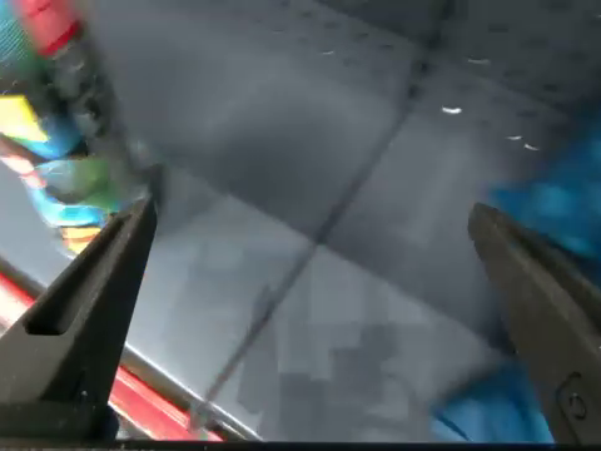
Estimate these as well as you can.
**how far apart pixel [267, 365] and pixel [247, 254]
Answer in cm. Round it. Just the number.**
7

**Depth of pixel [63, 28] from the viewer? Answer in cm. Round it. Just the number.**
14

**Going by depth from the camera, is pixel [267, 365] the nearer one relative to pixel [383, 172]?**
yep

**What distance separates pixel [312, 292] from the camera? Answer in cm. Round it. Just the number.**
26

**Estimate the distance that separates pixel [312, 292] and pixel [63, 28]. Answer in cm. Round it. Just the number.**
19

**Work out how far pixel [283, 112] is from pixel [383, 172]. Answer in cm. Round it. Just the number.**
10

